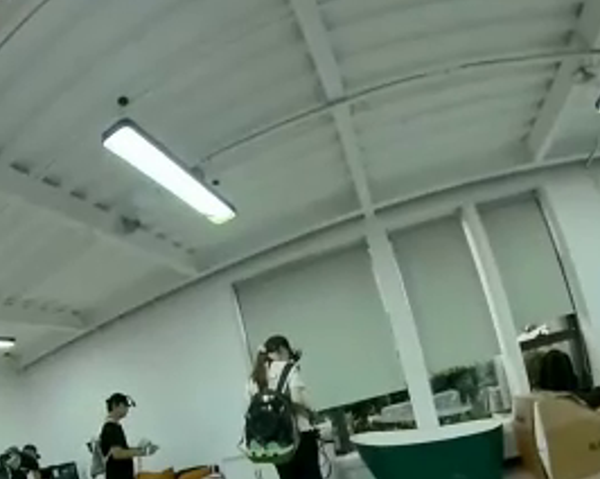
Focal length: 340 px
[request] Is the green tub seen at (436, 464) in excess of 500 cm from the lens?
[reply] No
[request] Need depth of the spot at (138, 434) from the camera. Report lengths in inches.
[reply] About 128.6 in
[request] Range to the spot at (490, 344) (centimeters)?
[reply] About 282.6 cm
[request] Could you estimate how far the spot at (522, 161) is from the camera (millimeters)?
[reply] About 2969 mm
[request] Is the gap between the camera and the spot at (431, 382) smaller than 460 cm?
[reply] Yes
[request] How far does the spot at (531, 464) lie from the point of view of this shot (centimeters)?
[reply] About 190.3 cm
